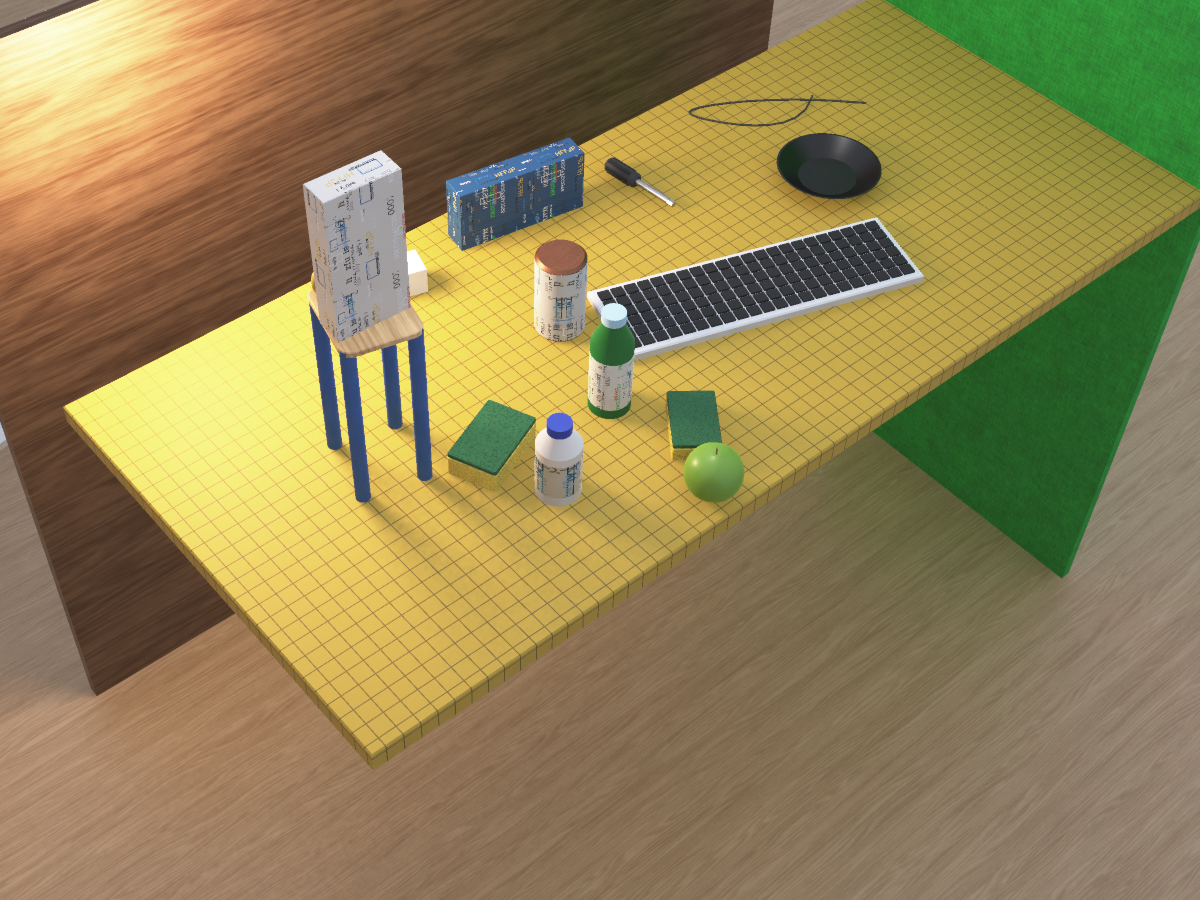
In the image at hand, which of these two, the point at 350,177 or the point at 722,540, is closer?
the point at 350,177

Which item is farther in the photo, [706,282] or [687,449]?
[706,282]

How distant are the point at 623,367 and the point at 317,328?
37.0 centimetres

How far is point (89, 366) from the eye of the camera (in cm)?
235.3

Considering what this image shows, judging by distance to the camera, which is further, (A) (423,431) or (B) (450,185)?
(B) (450,185)

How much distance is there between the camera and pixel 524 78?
2.611 metres

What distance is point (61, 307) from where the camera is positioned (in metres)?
2.255

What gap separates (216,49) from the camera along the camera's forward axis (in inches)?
85.53

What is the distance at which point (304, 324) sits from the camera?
2.149 metres

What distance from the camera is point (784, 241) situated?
89.33 inches

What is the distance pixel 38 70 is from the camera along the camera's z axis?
6.598ft

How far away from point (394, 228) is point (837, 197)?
819 mm

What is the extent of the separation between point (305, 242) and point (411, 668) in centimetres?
91.8

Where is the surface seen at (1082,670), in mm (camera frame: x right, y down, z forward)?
(841, 384, 2914)

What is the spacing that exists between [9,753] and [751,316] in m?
1.453

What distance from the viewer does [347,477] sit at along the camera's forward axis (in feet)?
6.489

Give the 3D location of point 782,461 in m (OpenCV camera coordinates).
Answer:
(0.220, 0.014, 2.019)
